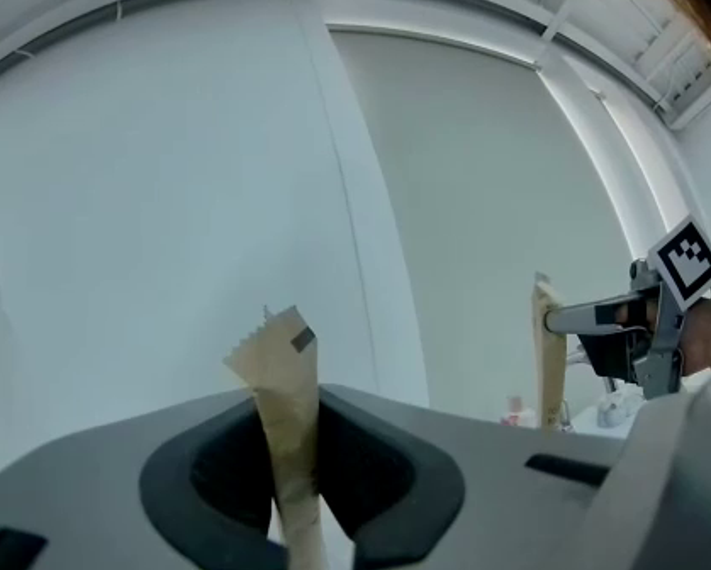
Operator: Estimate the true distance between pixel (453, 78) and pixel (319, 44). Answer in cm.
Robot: That's roughly 77.3 centimeters.
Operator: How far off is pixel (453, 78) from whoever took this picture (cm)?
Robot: Estimated at 111.4 centimeters.
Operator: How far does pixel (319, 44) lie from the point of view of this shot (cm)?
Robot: Roughly 73.2 centimeters.
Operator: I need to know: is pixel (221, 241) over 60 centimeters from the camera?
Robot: nope
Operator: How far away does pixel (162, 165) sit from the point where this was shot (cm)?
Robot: Roughly 48.0 centimeters.
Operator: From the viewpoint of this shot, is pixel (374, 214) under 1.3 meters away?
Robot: yep
